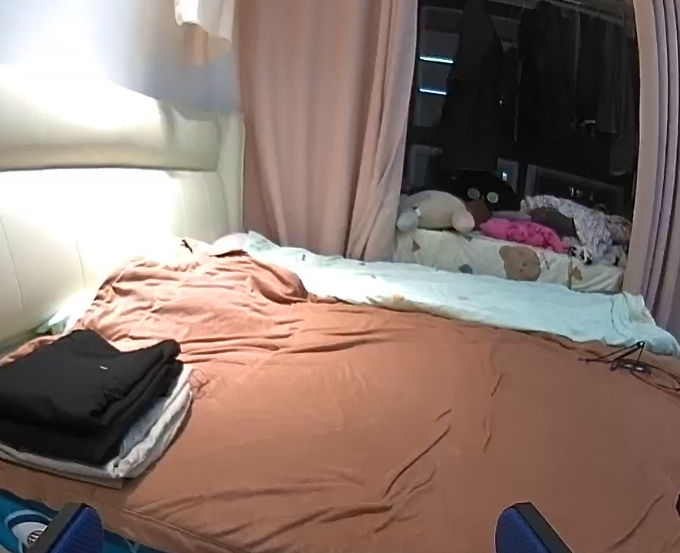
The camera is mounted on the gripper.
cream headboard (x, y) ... (45, 195)
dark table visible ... No.
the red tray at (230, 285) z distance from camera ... No red tray visible.
